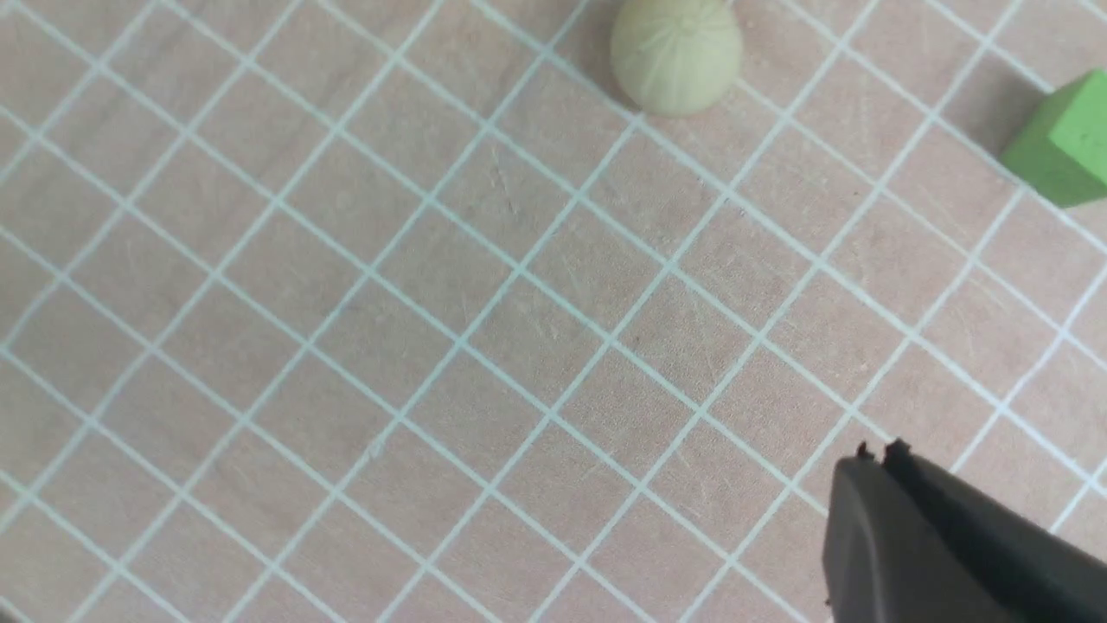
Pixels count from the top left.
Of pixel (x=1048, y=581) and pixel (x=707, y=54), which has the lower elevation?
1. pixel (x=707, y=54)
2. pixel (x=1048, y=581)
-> 1. pixel (x=707, y=54)
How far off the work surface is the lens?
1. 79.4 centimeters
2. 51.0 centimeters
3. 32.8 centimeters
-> 3. 32.8 centimeters
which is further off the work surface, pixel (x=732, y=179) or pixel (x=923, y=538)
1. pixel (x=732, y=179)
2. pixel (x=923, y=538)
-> 2. pixel (x=923, y=538)
